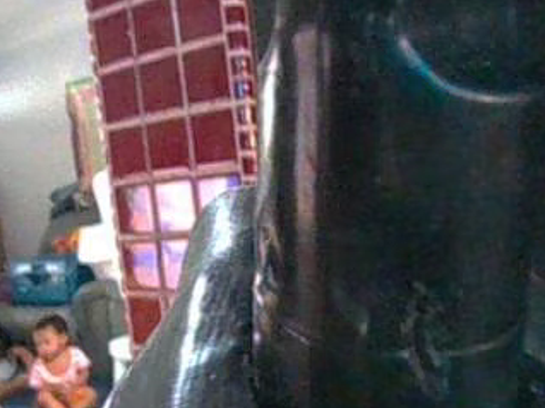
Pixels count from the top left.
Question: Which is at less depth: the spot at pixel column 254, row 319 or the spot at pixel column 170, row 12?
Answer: The spot at pixel column 254, row 319.

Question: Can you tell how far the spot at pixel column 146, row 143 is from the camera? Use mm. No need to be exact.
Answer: Approx. 599 mm.

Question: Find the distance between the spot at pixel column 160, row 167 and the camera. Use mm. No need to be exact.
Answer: Approx. 594 mm.

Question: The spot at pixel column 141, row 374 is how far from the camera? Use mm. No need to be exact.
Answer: Approx. 63 mm.

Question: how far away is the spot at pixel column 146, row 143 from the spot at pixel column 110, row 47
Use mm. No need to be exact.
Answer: Approx. 87 mm.

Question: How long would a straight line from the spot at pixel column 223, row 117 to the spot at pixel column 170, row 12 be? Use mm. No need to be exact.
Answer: Approx. 96 mm.

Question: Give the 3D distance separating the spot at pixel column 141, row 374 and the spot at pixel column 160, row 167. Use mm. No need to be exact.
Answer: Approx. 540 mm.

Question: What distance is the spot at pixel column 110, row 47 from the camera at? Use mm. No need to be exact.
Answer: Approx. 604 mm.

